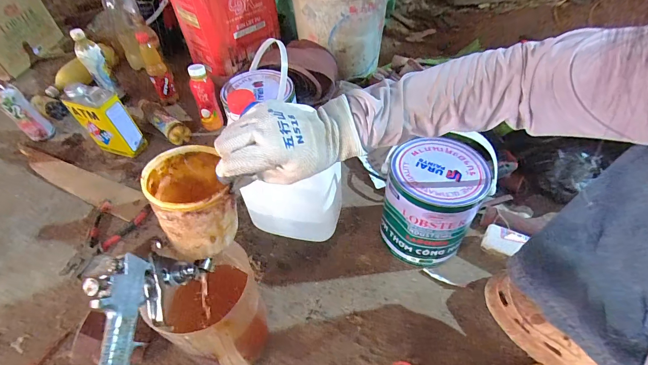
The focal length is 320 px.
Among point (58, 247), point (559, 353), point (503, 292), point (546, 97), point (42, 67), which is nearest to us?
point (546, 97)

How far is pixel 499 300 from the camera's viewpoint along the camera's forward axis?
0.532m

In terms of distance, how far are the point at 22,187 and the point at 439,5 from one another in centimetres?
161.2

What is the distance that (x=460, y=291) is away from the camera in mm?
583

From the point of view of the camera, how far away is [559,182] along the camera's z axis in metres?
0.673

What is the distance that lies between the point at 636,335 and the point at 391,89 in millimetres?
309

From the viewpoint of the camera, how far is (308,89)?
3.040ft

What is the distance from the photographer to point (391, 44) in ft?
4.222

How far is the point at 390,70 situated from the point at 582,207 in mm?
684

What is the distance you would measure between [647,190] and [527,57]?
0.148 meters

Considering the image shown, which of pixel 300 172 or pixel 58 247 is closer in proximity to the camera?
pixel 300 172

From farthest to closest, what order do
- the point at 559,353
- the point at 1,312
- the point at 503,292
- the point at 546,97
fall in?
the point at 1,312, the point at 503,292, the point at 559,353, the point at 546,97

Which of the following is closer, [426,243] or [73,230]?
[426,243]

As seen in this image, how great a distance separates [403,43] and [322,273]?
0.973m

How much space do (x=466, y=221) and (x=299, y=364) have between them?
0.356m

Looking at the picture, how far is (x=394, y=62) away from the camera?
0.927 m

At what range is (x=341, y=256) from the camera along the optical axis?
64.4 centimetres

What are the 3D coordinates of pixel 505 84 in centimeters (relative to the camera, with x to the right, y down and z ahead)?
(17.7, -9.5, 31.3)

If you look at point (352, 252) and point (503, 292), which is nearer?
point (503, 292)

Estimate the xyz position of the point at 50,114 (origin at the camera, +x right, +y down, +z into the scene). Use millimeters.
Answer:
(-816, -203, 960)

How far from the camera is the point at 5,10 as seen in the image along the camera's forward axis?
111.5cm

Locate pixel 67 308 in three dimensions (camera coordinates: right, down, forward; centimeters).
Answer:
(-47.7, 23.5, 59.9)

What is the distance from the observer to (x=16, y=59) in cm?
116.7
